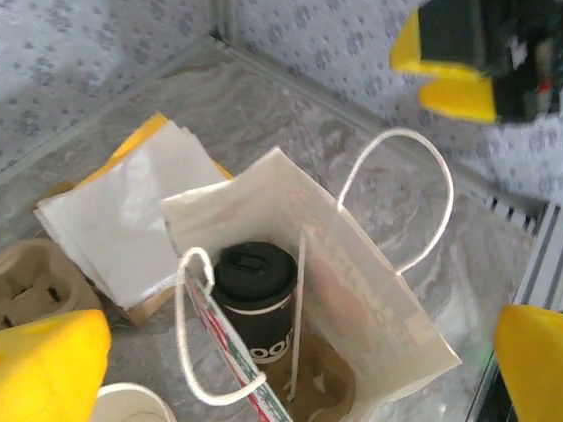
Would the centre of the photo get closer to the bag at pixel 369,292 if the bag at pixel 369,292 were nudged slightly leftward? Answer: yes
Is the bag at pixel 369,292's pixel x-coordinate less than half the image width? Answer: no
